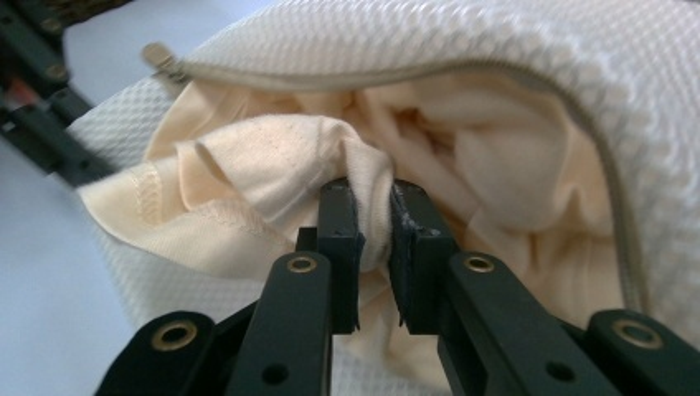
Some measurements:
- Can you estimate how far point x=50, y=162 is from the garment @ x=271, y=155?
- 10.2 centimetres.
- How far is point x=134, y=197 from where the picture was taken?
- 11.0 centimetres.
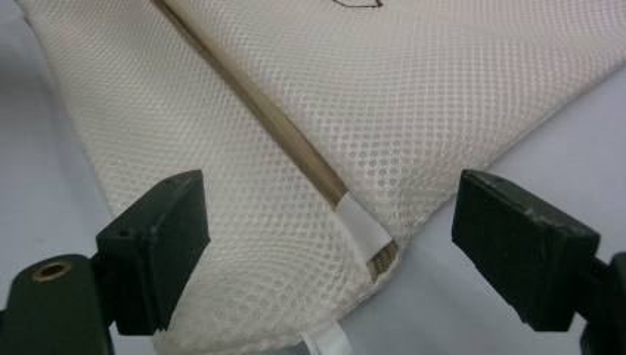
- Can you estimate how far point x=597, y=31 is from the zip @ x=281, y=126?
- 18.4 centimetres.
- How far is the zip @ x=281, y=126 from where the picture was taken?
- 14.1 centimetres.
